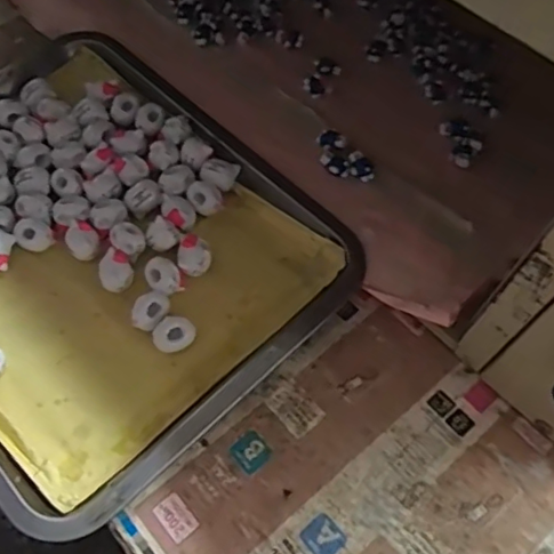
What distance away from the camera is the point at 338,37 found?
513mm

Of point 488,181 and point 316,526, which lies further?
point 488,181

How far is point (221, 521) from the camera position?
34.8cm

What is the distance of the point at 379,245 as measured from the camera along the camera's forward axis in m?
0.419

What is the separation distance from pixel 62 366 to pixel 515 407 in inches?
10.76

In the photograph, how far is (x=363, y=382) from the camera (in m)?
0.392

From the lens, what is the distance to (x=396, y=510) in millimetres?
358

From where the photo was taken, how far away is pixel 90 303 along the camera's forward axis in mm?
405

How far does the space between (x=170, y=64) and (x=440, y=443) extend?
341 millimetres

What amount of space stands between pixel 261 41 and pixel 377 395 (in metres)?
0.296

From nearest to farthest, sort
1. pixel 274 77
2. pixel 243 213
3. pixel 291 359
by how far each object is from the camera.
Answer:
pixel 291 359, pixel 243 213, pixel 274 77

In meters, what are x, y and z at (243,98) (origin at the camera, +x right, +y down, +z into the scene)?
(-0.026, -0.134, 0.479)

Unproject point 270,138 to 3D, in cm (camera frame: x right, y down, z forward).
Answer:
(-0.6, -9.9, 45.7)

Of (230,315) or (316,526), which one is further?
(230,315)

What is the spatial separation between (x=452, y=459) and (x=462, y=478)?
11 millimetres

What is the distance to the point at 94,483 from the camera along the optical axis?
0.349m

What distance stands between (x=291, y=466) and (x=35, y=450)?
0.145m

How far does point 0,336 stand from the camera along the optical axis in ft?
1.268

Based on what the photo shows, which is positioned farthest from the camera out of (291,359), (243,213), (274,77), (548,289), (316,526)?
(274,77)

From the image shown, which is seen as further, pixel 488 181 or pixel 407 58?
pixel 407 58

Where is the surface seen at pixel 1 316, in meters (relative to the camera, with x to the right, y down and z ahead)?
(-0.177, 0.026, 0.396)

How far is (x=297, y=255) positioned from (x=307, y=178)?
0.180 feet

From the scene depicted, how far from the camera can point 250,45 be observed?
1.672 feet
